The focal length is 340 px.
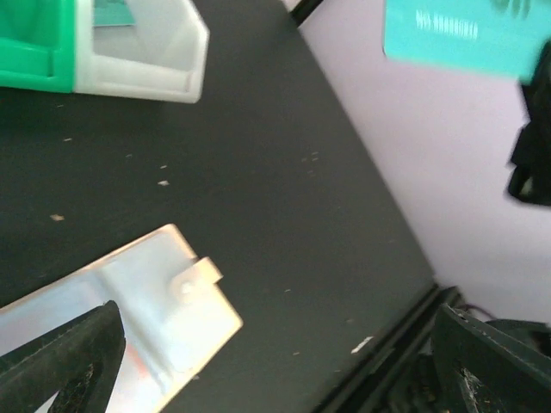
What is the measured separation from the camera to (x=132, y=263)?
0.794ft

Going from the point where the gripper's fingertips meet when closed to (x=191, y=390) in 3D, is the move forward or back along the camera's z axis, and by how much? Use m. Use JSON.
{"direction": "forward", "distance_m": 0.136}

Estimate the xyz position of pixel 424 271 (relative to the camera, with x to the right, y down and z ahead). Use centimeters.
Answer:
(26.5, 11.2, 60.2)

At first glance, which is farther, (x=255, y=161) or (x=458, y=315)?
(x=255, y=161)

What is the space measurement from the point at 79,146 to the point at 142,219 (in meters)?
0.07

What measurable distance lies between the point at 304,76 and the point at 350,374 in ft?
1.72

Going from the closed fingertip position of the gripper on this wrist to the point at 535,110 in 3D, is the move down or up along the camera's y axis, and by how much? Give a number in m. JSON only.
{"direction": "up", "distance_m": 0.073}

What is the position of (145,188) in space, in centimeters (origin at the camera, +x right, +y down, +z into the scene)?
(-11.0, -1.7, 28.3)

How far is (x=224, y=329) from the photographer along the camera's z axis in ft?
0.87

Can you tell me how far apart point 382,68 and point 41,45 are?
2.158ft

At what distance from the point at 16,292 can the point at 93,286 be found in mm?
40

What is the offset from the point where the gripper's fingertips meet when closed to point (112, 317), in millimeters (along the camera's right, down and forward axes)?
(-44, -4, -6)

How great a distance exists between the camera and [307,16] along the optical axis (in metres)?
0.83

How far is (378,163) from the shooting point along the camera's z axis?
750 mm

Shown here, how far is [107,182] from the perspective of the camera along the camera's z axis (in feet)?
0.86

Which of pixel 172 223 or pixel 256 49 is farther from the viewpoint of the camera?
pixel 256 49

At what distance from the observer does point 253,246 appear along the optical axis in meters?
0.34

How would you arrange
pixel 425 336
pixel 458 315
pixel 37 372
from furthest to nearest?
pixel 425 336 → pixel 458 315 → pixel 37 372

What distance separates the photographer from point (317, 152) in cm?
53.2

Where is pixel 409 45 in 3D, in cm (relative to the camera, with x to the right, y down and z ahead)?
(4.0, -4.9, 9.9)

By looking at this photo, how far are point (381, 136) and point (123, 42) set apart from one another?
55.6 centimetres

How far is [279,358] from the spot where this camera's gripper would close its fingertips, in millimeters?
223

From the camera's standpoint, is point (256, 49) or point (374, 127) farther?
point (374, 127)

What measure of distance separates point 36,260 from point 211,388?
145 mm

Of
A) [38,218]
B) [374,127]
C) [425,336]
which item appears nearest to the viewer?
[38,218]

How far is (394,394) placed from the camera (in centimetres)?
36.8

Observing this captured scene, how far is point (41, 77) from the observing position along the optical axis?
22.9cm
